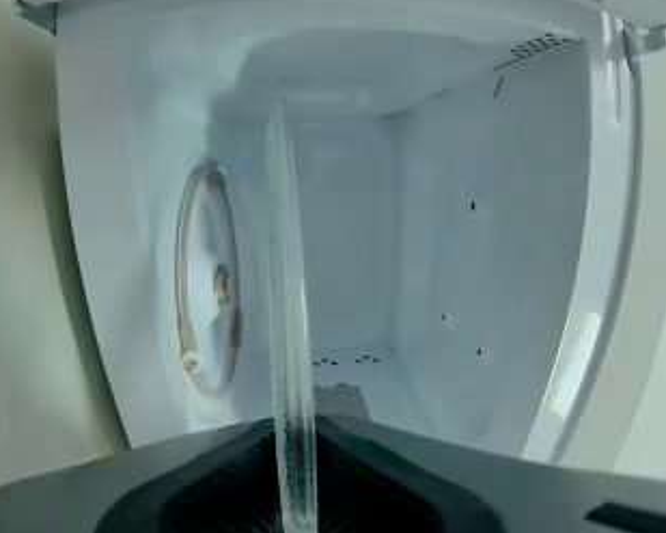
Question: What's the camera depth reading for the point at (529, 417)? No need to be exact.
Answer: 16 cm

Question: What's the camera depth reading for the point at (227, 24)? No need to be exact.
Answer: 10 cm

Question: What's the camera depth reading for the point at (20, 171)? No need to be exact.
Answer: 9 cm

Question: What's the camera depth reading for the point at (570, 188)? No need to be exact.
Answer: 13 cm

